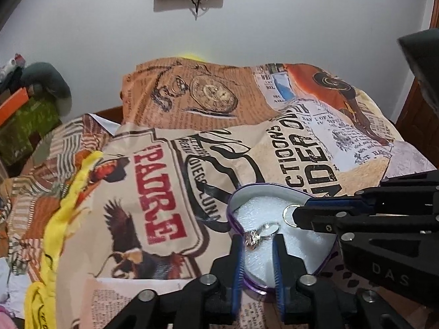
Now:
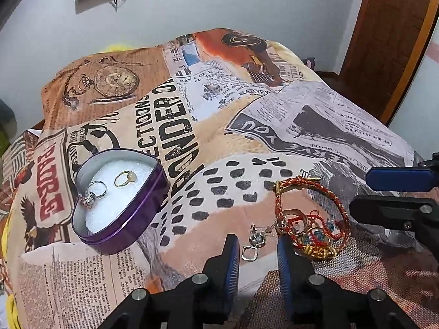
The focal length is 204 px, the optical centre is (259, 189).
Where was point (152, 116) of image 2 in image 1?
[294, 153]
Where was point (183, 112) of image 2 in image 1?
[324, 158]
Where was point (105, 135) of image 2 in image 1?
[244, 160]
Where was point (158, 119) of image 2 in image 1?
[302, 158]
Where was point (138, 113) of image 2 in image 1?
[275, 144]
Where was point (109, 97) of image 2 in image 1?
[207, 110]
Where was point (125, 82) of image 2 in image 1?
[223, 99]
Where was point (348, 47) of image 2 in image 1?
[407, 97]
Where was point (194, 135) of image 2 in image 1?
[341, 186]
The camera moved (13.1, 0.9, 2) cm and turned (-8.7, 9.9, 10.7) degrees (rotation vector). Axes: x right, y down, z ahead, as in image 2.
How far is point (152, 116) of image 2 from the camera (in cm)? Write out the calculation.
Same point in image 1: (294, 153)
Lens distortion: too large to triangulate
Estimated depth ≈ 23.3 cm
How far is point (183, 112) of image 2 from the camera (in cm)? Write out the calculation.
Same point in image 1: (324, 158)
Lens distortion: too large to triangulate
Estimated depth ≈ 24.5 cm
